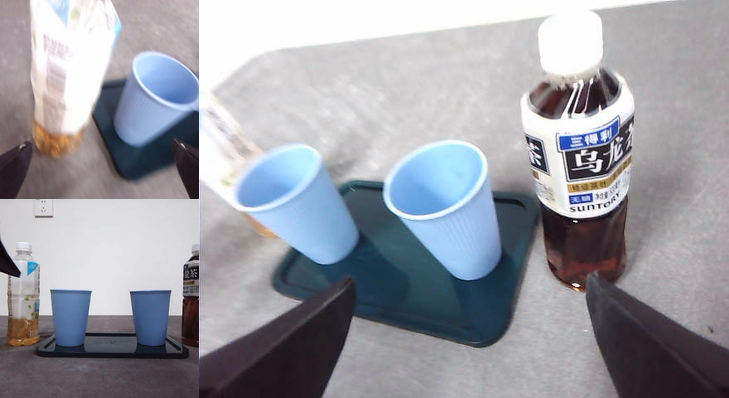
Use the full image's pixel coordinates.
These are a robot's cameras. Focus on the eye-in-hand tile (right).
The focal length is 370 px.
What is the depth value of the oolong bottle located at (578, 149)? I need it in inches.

7.7

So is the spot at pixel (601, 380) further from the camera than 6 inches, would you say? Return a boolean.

true

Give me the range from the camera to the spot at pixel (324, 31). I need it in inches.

32.0

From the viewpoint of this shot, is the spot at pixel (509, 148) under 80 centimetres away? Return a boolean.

true

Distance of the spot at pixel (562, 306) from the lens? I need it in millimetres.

304

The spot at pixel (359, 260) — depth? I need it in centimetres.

38.9

